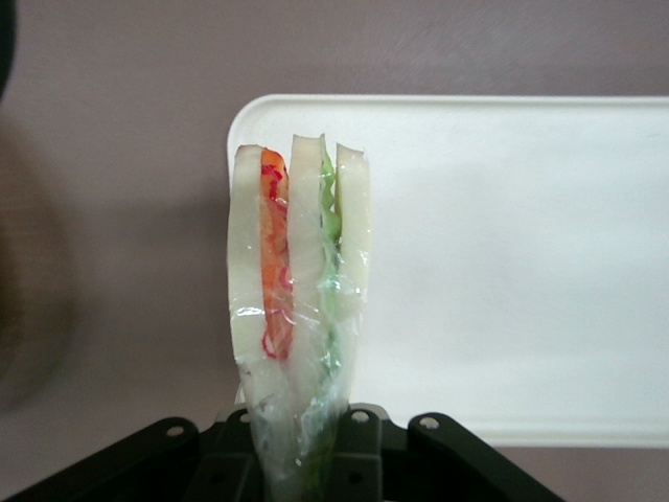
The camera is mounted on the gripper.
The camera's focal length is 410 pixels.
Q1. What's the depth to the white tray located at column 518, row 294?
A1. 30.7 centimetres

